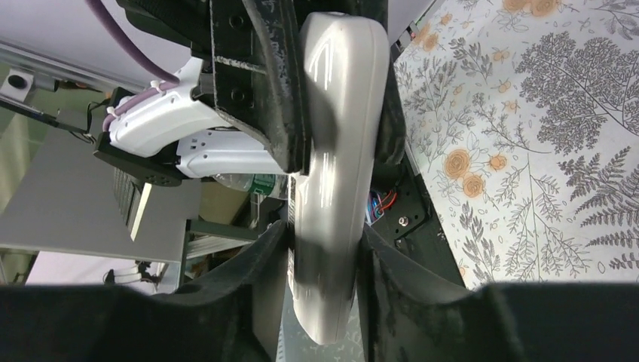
Q1. What distance separates the surface at 415,210 from the camera?
a) 18.2cm
b) 28.8cm
c) 45.6cm
A1. c) 45.6cm

Q2. What's the distance to the surface at 502,249 from the camera position?
a) 16.0cm
b) 34.7cm
c) 75.0cm
d) 162.3cm
A2. b) 34.7cm

Q3. For this image, is the surface at 219,118 less than 20cm away from the camera?
a) Yes
b) No
A3. b) No

Q4. Which one is less deep in the scene, the surface at 616,15 or the surface at 343,32?
a) the surface at 343,32
b) the surface at 616,15
A4. a) the surface at 343,32

Q5. Which is the closer of the two, the surface at 553,44 or the surface at 386,345?
a) the surface at 386,345
b) the surface at 553,44
A5. a) the surface at 386,345

